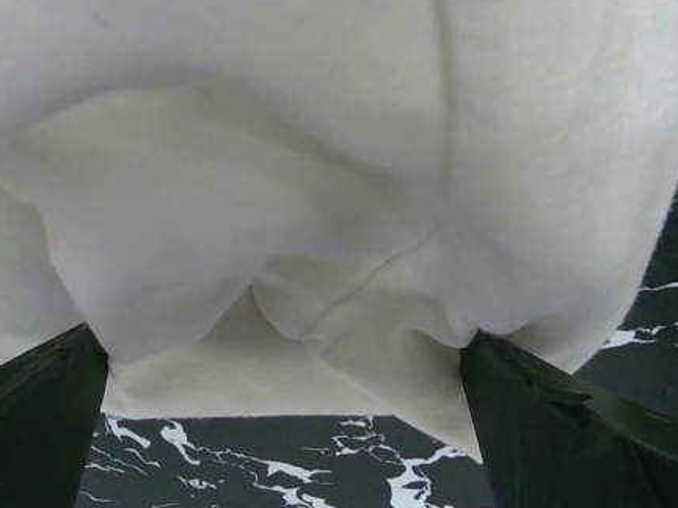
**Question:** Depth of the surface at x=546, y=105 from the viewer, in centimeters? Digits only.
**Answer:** 9.9

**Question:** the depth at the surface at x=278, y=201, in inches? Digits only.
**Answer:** 4.7

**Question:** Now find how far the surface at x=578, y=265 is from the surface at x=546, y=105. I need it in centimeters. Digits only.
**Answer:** 3.2

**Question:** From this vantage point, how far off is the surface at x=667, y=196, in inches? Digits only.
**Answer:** 4.3

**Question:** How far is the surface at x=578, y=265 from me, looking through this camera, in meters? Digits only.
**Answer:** 0.115

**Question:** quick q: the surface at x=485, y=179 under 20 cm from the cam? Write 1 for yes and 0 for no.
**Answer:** 1

